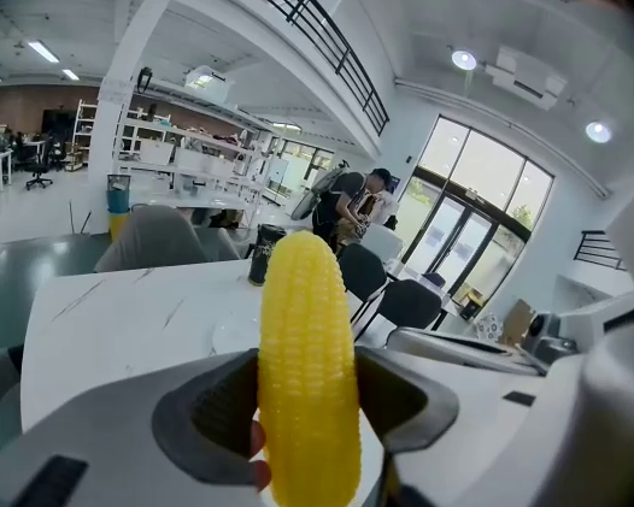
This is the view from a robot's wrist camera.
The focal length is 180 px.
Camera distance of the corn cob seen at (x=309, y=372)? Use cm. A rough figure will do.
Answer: around 8cm
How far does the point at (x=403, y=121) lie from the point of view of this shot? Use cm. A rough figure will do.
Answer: around 404cm
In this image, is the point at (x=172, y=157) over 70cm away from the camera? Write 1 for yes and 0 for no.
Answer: 1
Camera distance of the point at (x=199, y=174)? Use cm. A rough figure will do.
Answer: around 178cm
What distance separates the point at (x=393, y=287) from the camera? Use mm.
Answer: around 1287mm
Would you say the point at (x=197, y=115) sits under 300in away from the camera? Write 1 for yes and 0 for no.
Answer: 1
